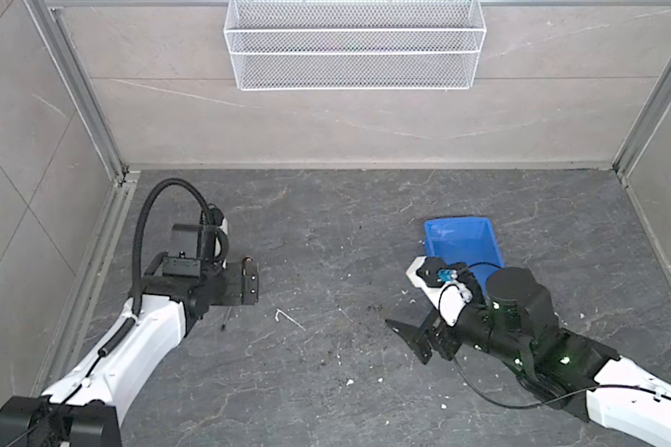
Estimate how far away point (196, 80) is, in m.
1.09
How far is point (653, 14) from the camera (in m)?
0.99
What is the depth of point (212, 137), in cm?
120.9
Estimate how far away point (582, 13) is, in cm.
98.6
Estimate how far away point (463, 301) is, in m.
0.68
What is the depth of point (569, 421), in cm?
87.0
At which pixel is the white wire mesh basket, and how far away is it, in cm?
(390, 48), 90.1 cm
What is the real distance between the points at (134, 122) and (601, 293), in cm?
103.8
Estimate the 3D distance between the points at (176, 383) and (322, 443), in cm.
27.0
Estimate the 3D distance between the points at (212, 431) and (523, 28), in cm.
90.3
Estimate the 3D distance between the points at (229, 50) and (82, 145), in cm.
46.0
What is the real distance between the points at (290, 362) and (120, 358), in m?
0.46
